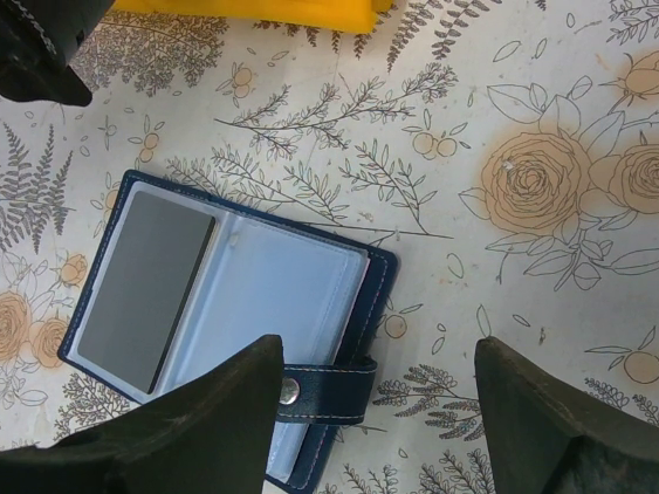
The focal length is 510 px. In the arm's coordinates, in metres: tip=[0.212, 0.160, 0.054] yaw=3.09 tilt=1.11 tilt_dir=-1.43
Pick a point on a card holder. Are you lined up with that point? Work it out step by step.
Card holder: at (333, 386)
Spot straight below the gripper: (426, 358)
Gap right in the picture ≈ -0.030 m
Gap up in the picture ≈ -0.011 m
Picture right, in the arm's axes = (cos(yaw), sin(yaw)) = (cos(3.09), sin(3.09)) = (-0.999, 0.052)
Picture up, in the arm's axes = (-sin(yaw), cos(yaw)) = (-0.052, -0.999)
Move = gap right × picture right + gap up × picture up = -0.030 × (-0.999, 0.052) + (-0.011) × (-0.052, -0.999) = (0.031, 0.009) m
Goal = tip + move = (0.212, 0.160) + (0.031, 0.009) = (0.243, 0.169) m
Distance to move = √(0.031² + 0.009²) = 0.032 m
Lined up (within 0.02 m)? 0.032 ≥ 0.02, so no
